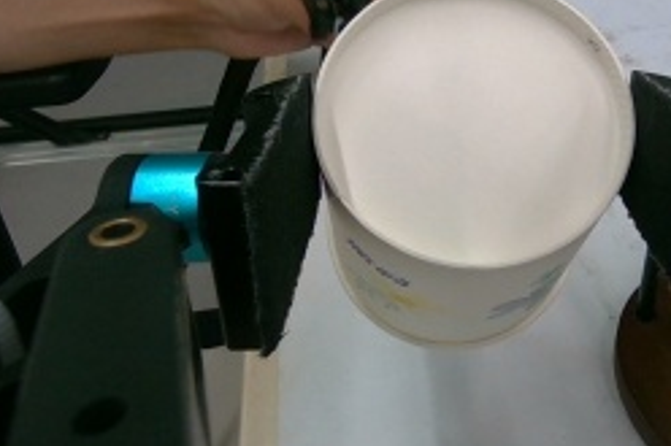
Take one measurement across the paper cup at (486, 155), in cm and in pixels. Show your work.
Actual size ≈ 5.3 cm
Edge pixels: (326, 180), (631, 133)
Size in pixels = √((631 - 326)² + (180 - 133)²) = 309 px
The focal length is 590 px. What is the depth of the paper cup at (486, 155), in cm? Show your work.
Distance from the camera = focal length × actual size / size in pixels = 590 × 5.3 / 309 = 10.1 cm
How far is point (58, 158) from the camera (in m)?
1.246
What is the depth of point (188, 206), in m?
0.078
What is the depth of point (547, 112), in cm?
10.9
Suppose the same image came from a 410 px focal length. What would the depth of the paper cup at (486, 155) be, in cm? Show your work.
Distance from the camera = focal length × actual size / size in pixels = 410 × 5.3 / 309 = 7.0 cm
